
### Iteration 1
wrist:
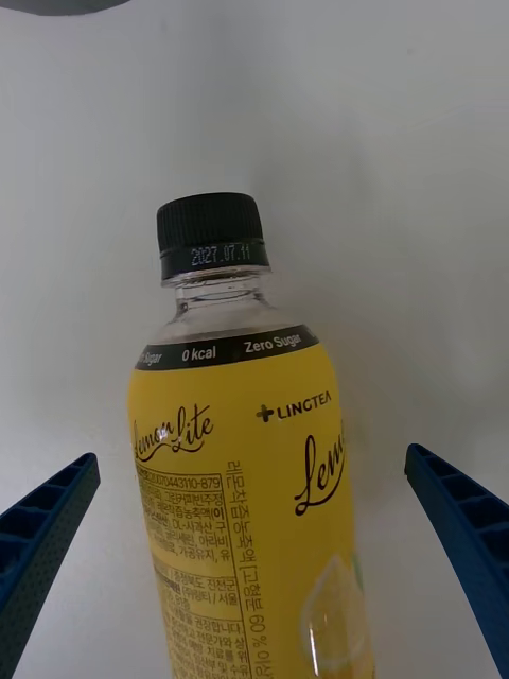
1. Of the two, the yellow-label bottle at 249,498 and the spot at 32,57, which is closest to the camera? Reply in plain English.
The nearer one is the yellow-label bottle at 249,498.
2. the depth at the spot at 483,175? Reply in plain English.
The depth is 13.8 cm.

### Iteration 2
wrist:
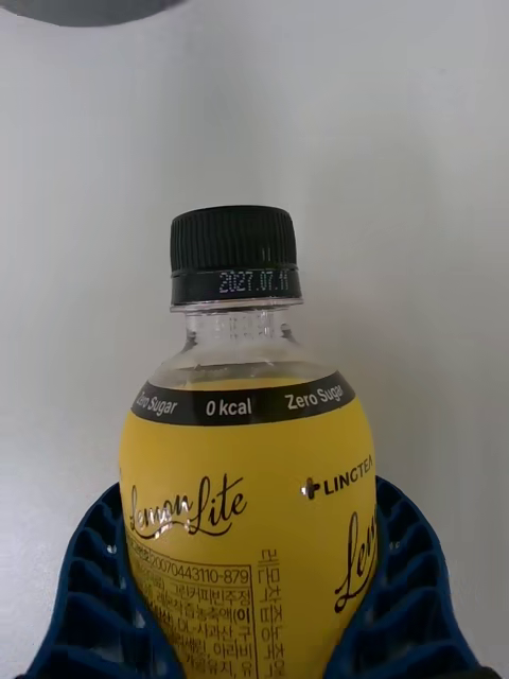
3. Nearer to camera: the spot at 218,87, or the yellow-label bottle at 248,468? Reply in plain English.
Pretty sure it's the yellow-label bottle at 248,468.
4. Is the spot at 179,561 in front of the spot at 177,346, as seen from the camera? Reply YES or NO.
YES
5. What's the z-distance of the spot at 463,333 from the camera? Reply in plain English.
13.9 cm from the camera.
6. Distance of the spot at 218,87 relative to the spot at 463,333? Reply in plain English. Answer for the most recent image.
The distance is about 12.0 cm.

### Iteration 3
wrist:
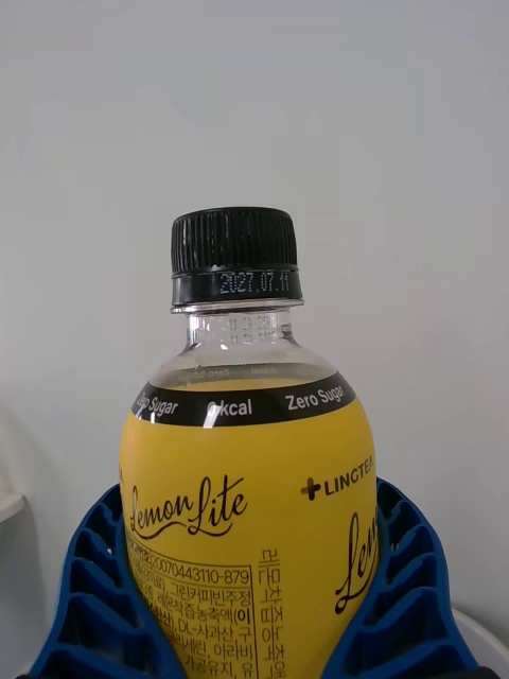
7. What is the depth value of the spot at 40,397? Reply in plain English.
Roughly 42.0 cm.
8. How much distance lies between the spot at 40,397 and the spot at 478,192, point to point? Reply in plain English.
Approximately 41.8 cm.
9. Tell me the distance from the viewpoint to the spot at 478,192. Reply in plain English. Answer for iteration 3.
I'd estimate 24.8 cm.
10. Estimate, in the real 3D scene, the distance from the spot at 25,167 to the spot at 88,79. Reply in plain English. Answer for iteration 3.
Close to 10.1 cm.
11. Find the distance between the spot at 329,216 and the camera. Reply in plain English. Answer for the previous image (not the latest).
Maybe 14.3 cm.
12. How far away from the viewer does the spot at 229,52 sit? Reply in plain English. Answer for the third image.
About 29.9 cm from the camera.
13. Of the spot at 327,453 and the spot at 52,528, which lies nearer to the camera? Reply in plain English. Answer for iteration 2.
The spot at 327,453 is in front.
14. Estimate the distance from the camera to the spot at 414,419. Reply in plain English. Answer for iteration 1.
15.1 cm.
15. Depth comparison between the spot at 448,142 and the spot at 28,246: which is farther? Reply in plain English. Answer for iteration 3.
The spot at 28,246.
